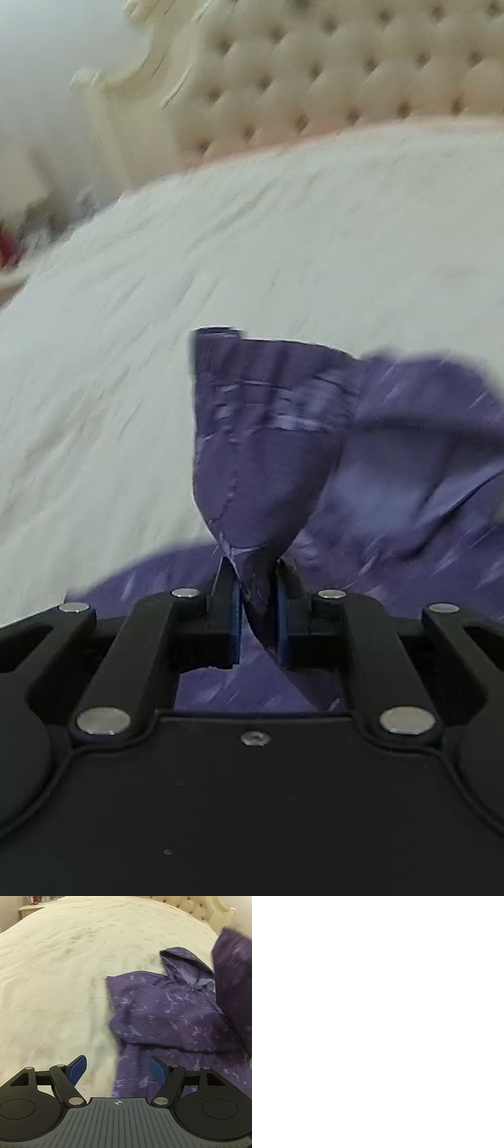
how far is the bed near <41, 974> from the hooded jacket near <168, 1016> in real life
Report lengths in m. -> Roughly 0.326 m in a straight line.
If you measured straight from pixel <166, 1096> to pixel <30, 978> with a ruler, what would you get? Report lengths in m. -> They're about 0.370 m apart.
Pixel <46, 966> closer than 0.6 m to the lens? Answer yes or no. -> Yes
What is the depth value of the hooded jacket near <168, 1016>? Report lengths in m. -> Approximately 0.322 m.
